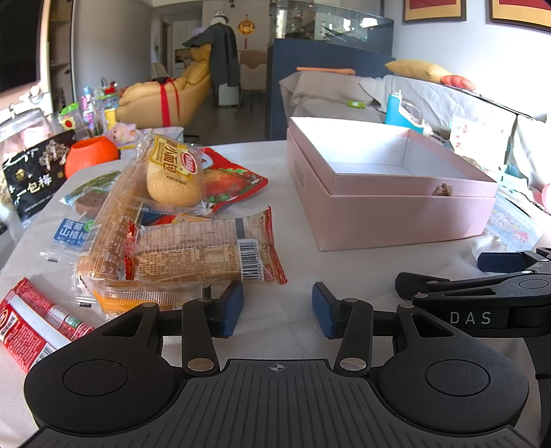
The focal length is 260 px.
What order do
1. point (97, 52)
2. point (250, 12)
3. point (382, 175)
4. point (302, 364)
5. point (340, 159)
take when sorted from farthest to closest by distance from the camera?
point (250, 12) → point (97, 52) → point (340, 159) → point (382, 175) → point (302, 364)

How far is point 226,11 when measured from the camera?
377.5cm

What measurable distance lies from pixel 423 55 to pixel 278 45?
1044 mm

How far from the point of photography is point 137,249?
0.497 ft

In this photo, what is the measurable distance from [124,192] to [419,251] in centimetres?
27.1

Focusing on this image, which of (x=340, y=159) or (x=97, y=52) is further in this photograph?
(x=97, y=52)

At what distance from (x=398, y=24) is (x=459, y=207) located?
7.174ft

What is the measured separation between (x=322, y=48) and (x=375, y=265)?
1.886 metres

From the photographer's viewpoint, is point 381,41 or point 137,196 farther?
point 381,41

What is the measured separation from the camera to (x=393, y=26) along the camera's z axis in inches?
57.68

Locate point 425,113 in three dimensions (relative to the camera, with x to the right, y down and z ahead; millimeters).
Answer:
(825, -629, 1154)

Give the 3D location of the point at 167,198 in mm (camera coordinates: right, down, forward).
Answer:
(-93, -25, 208)

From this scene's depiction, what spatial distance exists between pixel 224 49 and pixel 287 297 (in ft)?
6.109

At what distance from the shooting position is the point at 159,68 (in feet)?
10.874

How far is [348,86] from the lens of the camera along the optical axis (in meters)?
1.515

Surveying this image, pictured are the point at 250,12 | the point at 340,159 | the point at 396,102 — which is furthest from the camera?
the point at 250,12

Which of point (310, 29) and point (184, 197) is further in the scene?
point (310, 29)

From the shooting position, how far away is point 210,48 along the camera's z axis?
1.427 meters

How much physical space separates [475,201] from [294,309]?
0.677 ft

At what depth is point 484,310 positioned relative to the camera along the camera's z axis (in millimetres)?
88

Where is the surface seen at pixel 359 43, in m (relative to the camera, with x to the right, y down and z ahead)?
(0.679, -1.502, 1.638)

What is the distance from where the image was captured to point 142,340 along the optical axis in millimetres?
66

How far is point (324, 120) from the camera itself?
1.127ft
